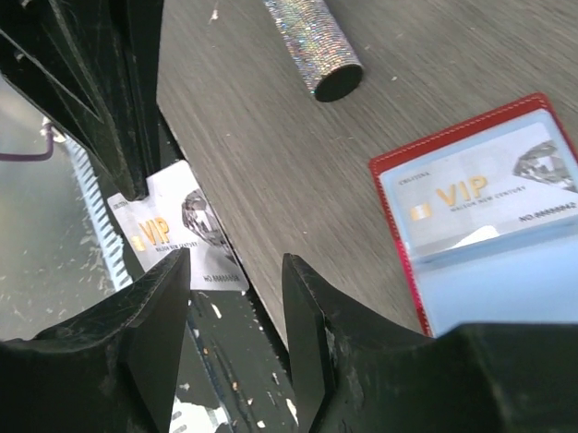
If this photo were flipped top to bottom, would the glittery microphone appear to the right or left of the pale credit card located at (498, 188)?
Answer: left
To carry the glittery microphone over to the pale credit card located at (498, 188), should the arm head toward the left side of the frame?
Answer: no
